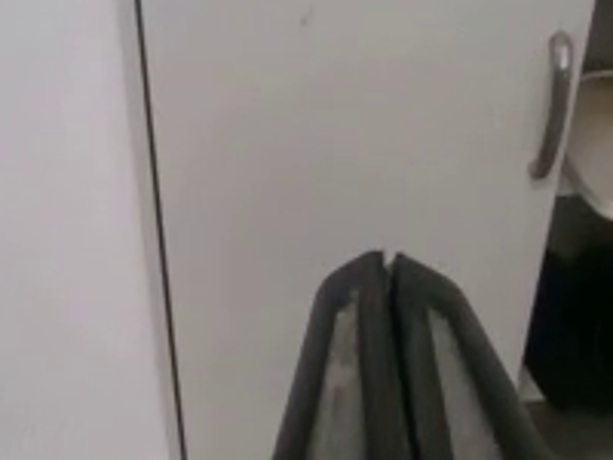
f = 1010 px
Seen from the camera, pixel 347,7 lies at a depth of 46 centimetres.
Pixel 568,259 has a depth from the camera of 84 centimetres.
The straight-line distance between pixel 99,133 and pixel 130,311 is 17 centimetres.
